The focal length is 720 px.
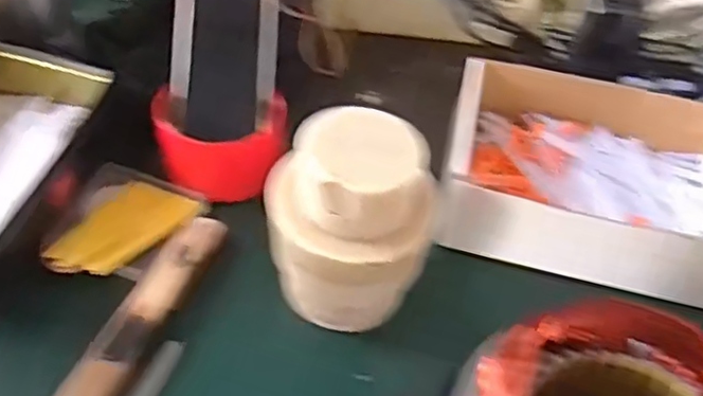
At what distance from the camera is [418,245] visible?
0.500 metres

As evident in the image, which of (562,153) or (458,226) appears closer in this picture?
(458,226)

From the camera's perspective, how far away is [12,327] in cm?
51.3

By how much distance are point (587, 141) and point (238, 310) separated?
0.348 metres

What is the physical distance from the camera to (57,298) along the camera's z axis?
0.529 metres

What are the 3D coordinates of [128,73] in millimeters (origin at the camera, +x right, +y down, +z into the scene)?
(-233, -130, 741)

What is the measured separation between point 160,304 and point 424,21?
414 mm

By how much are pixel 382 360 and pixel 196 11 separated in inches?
13.25

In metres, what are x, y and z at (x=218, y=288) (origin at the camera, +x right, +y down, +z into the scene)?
(-0.103, 0.070, 0.557)

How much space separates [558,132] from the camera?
671mm

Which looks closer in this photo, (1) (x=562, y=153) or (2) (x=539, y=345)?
(2) (x=539, y=345)

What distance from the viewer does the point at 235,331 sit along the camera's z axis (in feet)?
1.753

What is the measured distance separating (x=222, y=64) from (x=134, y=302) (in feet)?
0.753

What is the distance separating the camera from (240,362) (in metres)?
0.519

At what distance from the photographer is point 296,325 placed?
1.788 ft

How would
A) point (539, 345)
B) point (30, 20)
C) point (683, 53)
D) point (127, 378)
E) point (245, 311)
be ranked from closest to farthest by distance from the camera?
point (539, 345) → point (127, 378) → point (245, 311) → point (30, 20) → point (683, 53)

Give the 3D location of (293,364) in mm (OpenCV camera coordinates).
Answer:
(-42, 120, 525)

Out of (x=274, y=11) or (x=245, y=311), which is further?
(x=274, y=11)

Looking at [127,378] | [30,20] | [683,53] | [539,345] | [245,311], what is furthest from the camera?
[683,53]

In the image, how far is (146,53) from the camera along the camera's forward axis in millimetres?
773

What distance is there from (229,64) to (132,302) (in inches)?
9.11

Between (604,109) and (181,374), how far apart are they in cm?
46.4

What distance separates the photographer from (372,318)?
0.529 m
